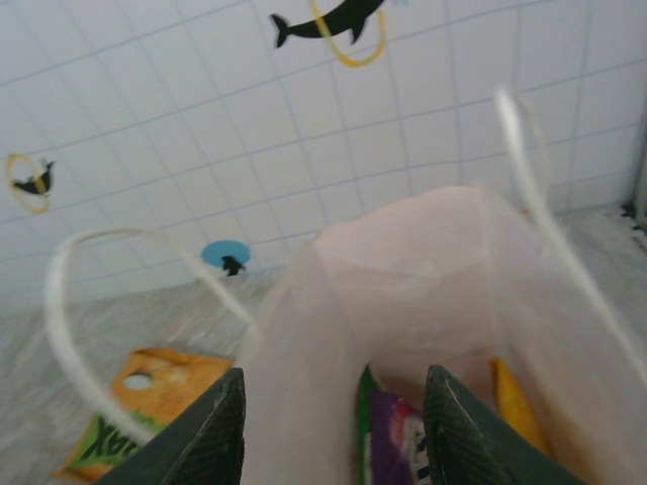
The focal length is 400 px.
Between the purple packet @ x=396, y=433 and the spot at x=311, y=246, the more distant from the lens is the purple packet @ x=396, y=433.
In camera coordinates, the open bag @ x=425, y=263 has a depth of 0.26 metres.
The depth at the spot at x=411, y=249 is 0.26 metres.
Along the camera's viewing axis, the spot at x=369, y=275 is 0.27 metres out.
The camera is separated from the spot at x=95, y=390 by 0.54 metres.
Seen from the camera, the spot at x=126, y=168 lies at a depth of 0.58 metres.
